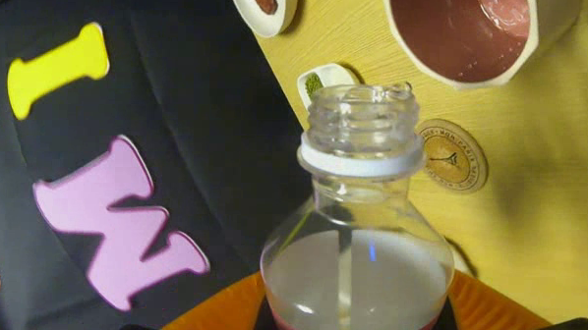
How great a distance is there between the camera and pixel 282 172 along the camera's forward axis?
69.2cm

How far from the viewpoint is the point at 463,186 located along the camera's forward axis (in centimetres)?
31.8

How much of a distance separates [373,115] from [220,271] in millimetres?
664

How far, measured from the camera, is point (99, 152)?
24.12 inches

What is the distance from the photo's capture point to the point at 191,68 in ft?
2.185

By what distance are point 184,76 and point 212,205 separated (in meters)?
0.324

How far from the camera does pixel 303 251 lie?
3.57 inches

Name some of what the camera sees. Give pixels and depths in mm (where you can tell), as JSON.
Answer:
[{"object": "white cup", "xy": [474, 10], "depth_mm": 167}, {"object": "small white dish", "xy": [323, 82]}, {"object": "bottle", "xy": [358, 265], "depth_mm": 83}, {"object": "round coaster", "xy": [453, 157], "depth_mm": 299}]

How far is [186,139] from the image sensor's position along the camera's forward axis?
655mm

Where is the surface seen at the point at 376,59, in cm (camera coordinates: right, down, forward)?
(8.7, -13.3, 32.8)

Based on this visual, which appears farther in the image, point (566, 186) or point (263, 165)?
point (263, 165)

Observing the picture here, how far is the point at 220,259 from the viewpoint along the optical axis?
25.70 inches

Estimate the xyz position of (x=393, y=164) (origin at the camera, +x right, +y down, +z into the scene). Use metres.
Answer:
(0.024, 0.000, 0.076)

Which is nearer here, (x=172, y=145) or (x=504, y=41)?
(x=504, y=41)

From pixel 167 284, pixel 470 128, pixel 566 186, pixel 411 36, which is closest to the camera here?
pixel 411 36

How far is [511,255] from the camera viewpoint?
31.0 cm

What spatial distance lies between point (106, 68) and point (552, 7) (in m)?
0.787

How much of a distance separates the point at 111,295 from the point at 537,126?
2.707ft
